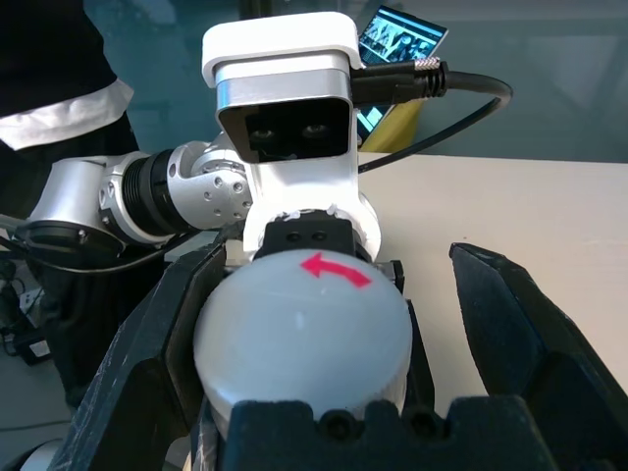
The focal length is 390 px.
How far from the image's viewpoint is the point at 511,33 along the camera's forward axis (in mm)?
985

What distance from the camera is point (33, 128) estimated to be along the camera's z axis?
0.611 metres

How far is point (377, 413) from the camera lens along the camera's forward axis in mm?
61

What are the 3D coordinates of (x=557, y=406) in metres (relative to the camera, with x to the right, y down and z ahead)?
(0.050, 0.034, 0.076)

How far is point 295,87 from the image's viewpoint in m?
0.134

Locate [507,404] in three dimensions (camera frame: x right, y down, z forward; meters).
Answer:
(0.032, 0.027, 0.061)

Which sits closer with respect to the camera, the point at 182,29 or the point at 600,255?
the point at 600,255

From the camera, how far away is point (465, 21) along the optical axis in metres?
0.979

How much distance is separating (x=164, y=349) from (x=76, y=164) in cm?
24.7

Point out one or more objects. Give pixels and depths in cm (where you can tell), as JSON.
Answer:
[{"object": "cap", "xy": [304, 325]}, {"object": "white cuff", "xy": [74, 115], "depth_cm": 64.1}]

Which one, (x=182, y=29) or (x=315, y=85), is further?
(x=182, y=29)

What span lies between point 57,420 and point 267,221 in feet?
4.218

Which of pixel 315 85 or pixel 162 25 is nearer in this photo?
pixel 315 85

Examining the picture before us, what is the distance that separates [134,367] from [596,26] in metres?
1.291

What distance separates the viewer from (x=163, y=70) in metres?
1.278

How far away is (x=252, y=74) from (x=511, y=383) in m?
0.124

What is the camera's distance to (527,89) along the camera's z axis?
1.078m

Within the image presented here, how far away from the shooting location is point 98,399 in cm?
6.9
